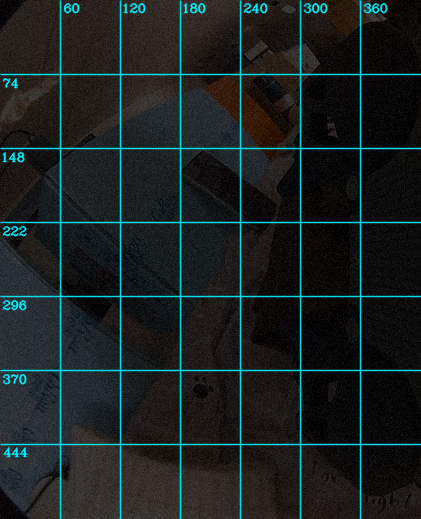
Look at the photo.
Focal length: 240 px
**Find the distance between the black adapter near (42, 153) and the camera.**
Roughly 0.261 m.

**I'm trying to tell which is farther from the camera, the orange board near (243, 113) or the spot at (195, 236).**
The orange board near (243, 113).

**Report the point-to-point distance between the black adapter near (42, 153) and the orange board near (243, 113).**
Roughly 0.566 m.

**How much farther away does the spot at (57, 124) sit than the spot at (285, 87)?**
Roughly 1.669 m.

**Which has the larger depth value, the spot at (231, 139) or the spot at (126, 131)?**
The spot at (231, 139).

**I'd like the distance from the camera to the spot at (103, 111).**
Roughly 3.374 m.

